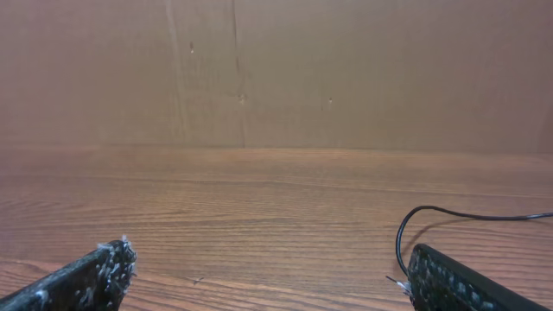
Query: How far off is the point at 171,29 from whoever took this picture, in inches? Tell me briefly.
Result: The distance from the camera to the point at 171,29 is 23.0 in.
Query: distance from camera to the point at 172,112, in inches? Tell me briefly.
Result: The point at 172,112 appears at a camera distance of 26.1 in.
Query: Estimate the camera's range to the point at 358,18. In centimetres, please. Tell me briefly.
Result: The point at 358,18 has a depth from the camera of 52.0 cm.
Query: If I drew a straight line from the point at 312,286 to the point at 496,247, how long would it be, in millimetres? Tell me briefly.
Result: The distance separating the point at 312,286 and the point at 496,247 is roughly 236 mm.
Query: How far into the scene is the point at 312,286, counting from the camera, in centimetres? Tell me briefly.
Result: The distance from the camera to the point at 312,286 is 30.4 cm.
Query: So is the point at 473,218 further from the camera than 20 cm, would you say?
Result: yes
